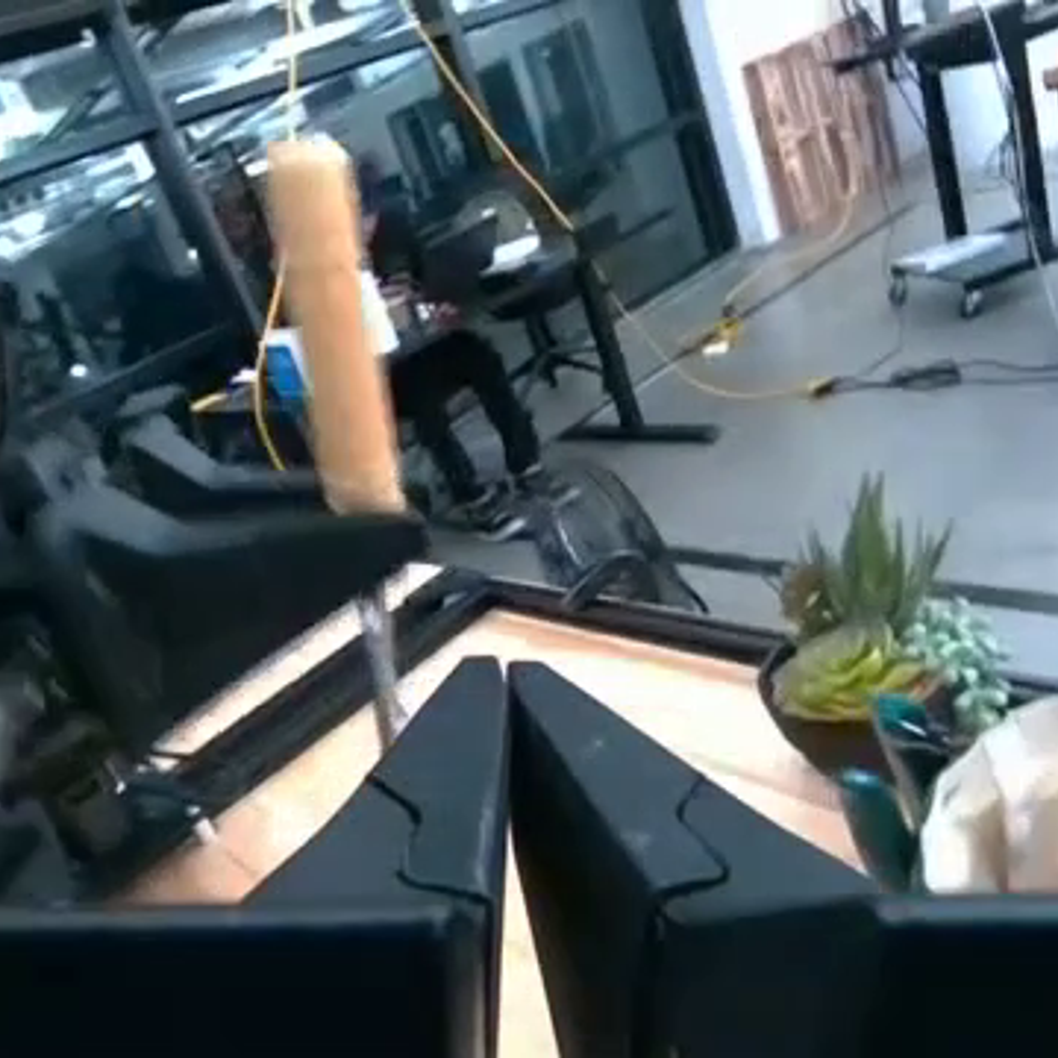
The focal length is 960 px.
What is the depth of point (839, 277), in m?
4.424
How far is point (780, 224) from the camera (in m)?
5.255
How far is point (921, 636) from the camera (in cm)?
47.9
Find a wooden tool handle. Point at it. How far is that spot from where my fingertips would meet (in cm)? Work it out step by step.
Where the fingertips would meet: pixel (521, 692), depth ~ 10.9 cm
Wooden tool handle: pixel (312, 186), depth ~ 19.2 cm
Ahead = object depth - fingertip depth = 19.2 - 10.9 = 8.3 cm
Right of the fingertips ~ -3.4 cm
Down from the fingertips ~ -8.7 cm
Total distance = sqrt(ahead**2 + right**2 + down**2) = sqrt(8.3**2 + (-3.4)**2 + (-8.7)**2) = 12.5 cm
